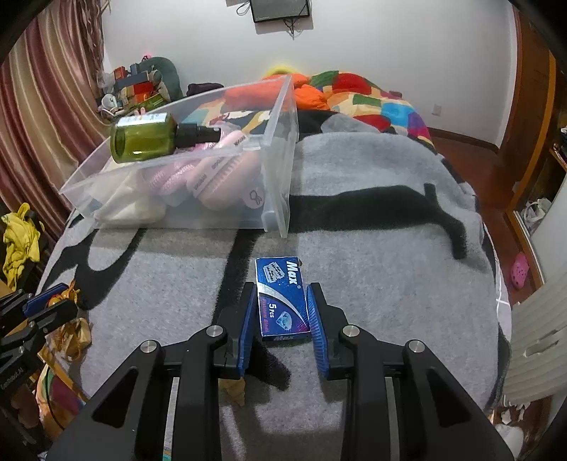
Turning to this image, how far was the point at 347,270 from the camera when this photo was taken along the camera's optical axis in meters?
0.141

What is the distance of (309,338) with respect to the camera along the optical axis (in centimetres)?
11.6

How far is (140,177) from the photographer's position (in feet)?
0.429

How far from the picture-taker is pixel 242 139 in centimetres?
14.2

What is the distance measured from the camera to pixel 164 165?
0.118m

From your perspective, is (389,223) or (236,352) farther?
(389,223)

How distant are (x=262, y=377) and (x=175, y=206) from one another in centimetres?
13.6

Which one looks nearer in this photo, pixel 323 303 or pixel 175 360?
pixel 175 360

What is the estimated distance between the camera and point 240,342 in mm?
74

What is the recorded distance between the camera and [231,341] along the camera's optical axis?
75 millimetres

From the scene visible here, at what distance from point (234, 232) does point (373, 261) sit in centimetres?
10.7

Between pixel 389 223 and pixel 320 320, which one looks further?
pixel 389 223

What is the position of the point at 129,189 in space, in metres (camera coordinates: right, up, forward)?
(-0.122, 0.037, 0.145)

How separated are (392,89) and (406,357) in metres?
1.929

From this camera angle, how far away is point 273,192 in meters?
0.131

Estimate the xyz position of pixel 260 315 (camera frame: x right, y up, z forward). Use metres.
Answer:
(-0.010, -0.043, 0.111)

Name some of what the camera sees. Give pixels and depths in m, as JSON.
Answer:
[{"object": "blue razor-blade box", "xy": [282, 300], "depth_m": 0.117}]

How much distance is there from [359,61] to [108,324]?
74.32 inches
